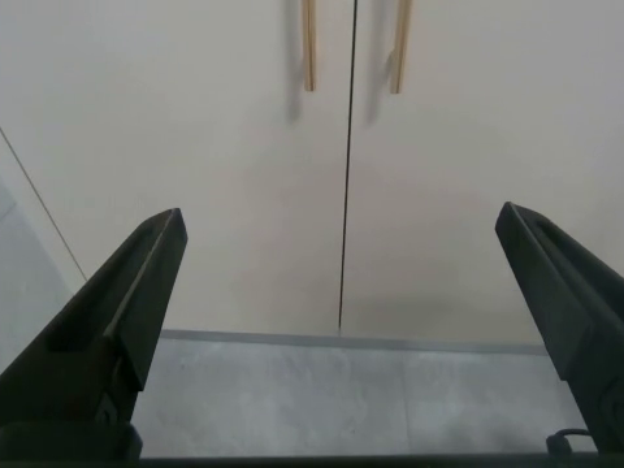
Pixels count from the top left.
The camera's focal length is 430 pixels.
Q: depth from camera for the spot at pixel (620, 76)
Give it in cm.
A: Roughly 40 cm
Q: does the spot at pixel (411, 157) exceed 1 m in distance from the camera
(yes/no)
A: No
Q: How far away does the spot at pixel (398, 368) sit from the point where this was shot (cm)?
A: Roughly 78 cm
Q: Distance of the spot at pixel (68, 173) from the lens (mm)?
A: Roughly 514 mm
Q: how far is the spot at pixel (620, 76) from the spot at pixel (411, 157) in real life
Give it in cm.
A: Roughly 21 cm
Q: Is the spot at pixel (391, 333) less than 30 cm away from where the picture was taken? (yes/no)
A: No
